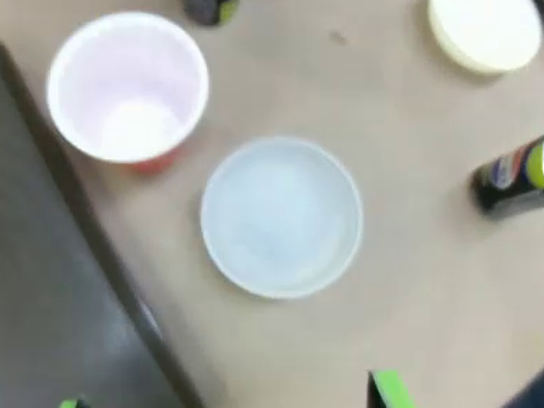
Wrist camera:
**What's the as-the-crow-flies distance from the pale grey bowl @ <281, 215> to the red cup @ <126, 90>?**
15.9 cm

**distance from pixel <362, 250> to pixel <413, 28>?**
23.0 cm

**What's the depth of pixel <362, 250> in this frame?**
42.7 cm

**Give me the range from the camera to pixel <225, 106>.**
41.6 cm

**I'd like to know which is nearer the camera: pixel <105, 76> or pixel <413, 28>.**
Pixel <105, 76>

